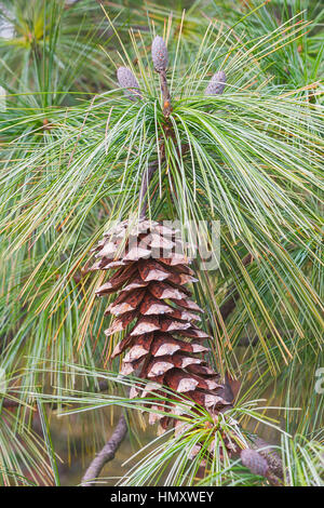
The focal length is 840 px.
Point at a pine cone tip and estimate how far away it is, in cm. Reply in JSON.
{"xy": [160, 54], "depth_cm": 58.4}
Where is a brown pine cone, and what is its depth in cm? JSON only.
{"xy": [157, 315], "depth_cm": 58.1}
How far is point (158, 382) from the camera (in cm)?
57.0
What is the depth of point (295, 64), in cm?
74.7
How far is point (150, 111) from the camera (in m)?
0.590
